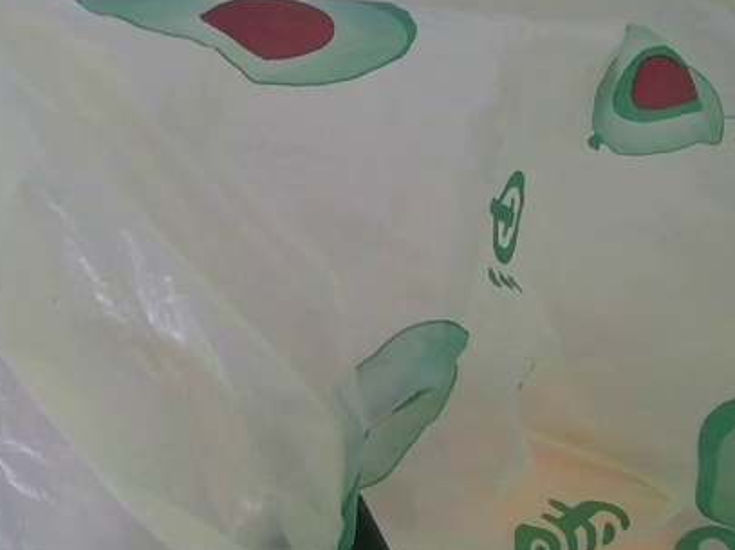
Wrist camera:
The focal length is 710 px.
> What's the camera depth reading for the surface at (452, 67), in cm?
It's roughly 24.1 centimetres from the lens.
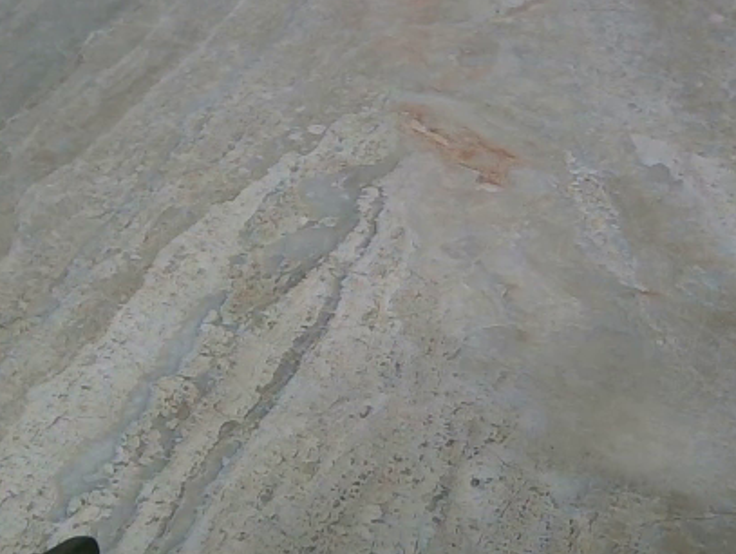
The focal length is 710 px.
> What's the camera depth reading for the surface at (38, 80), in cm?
It's roughly 28.7 centimetres from the lens.
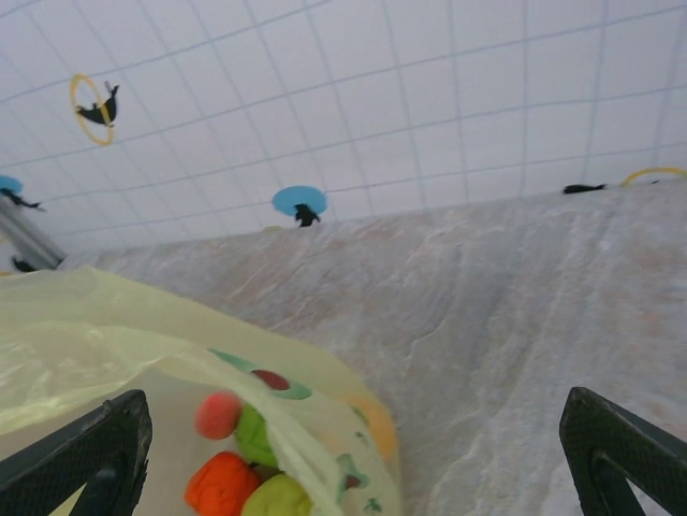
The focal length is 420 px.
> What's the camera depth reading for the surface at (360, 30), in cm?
It's roughly 45.1 centimetres from the lens.
